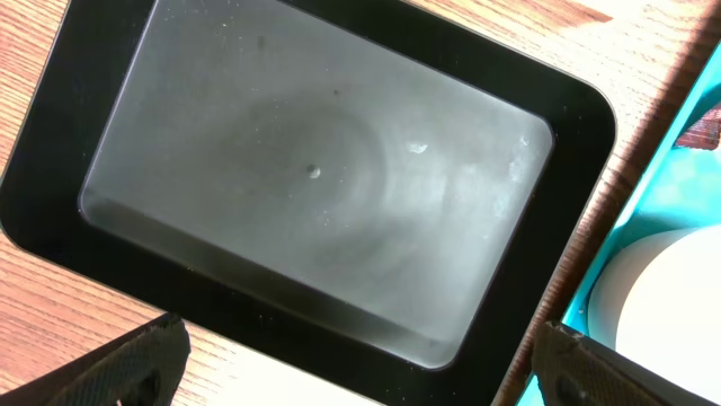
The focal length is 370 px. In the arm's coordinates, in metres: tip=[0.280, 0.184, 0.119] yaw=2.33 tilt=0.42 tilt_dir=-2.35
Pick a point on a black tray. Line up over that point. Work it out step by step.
Black tray: pixel (46, 224)
Where the gripper would land: (362, 251)
Gap right in the image ≈ -0.177 m
Gap up in the image ≈ 0.016 m
Image right, in the arm's axes = (cos(yaw), sin(yaw)) = (cos(2.33), sin(2.33)) = (-0.688, 0.725)
Image up, in the arm's axes = (-sin(yaw), cos(yaw)) = (-0.725, -0.688)
Move = gap right × image right + gap up × image up = -0.177 × (-0.688, 0.725) + 0.016 × (-0.725, -0.688) = (0.110, -0.139) m
New position = tip + move = (0.280, 0.184) + (0.110, -0.139) = (0.390, 0.045) m
Length of the move = √(0.110² + (-0.139)²) = 0.177 m
Lined up before moving (within 0.02 m)? 0.177 ≥ 0.02, so no
